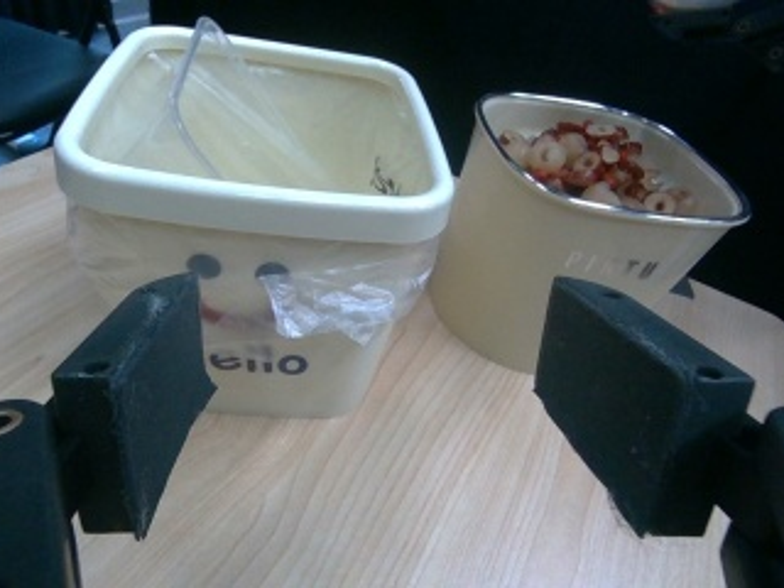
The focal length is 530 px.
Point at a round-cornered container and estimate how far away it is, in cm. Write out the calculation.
Location: (309, 258)
Edges: (66, 200), (435, 254)
Size in the image = sqrt((435 - 66)^2 + (254 - 200)^2) = 373 px
True size: about 14.5 cm
Depth = focal length * true size / size in the image = 530 * 14.5 / 373 = 20.6 cm
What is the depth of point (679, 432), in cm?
7.0
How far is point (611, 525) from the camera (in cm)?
27.3
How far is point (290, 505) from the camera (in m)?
0.257
